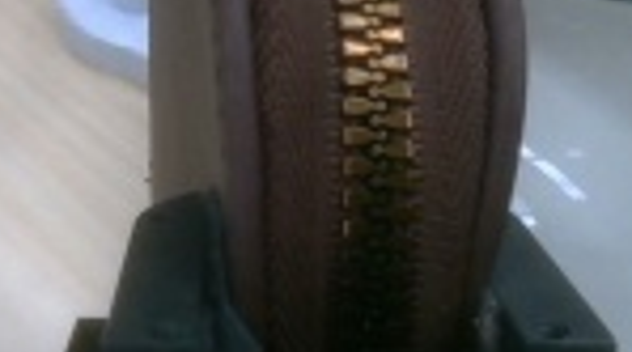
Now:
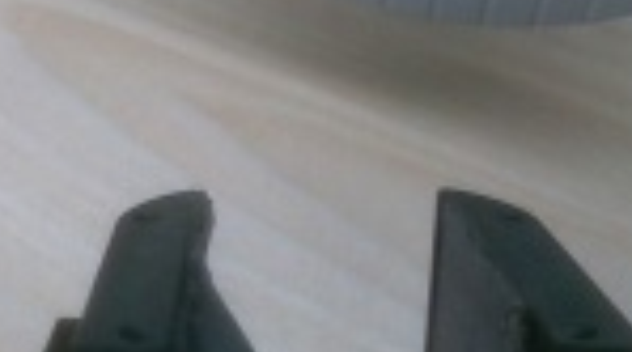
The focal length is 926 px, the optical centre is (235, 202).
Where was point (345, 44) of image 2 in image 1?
out of view
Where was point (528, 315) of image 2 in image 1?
on the gripper
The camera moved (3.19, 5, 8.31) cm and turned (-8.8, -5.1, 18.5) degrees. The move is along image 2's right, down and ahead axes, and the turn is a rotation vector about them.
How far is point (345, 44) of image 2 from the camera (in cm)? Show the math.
In image 1: out of view, so can't triangulate
Depth by eye ≈ 19.0 cm
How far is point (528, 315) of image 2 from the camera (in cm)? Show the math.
In image 1: it moves with the camera, so can't triangulate
Depth by eye ≈ 7.8 cm
